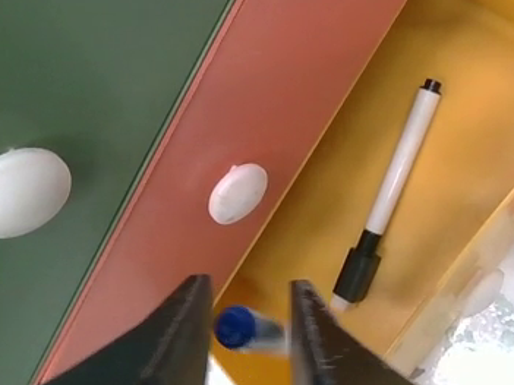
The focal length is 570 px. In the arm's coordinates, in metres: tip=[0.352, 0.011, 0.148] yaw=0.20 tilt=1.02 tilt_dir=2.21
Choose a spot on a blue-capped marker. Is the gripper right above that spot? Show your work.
Blue-capped marker: at (240, 330)
Where the gripper would land: (423, 259)
Gap right in the image ≈ 0.018 m (measured in the arm's xy plane; from this camera angle, the point appears left of the landing spot)
Gap up in the image ≈ -0.004 m
Image right, in the arm's axes = (cos(yaw), sin(yaw)) = (cos(0.20), sin(0.20)) = (0.980, 0.199)
Image up, in the arm's axes = (-sin(yaw), cos(yaw)) = (-0.199, 0.980)
Move = gap right × image right + gap up × image up = 0.018 × (0.980, 0.199) + (-0.004) × (-0.199, 0.980) = (0.018, 0.000) m
Goal = tip + move = (0.352, 0.011) + (0.018, 0.000) = (0.370, 0.011) m
Length of the move = √(0.018² + 0.000²) = 0.018 m
Lined up (within 0.02 m)? 0.018 < 0.02, so yes
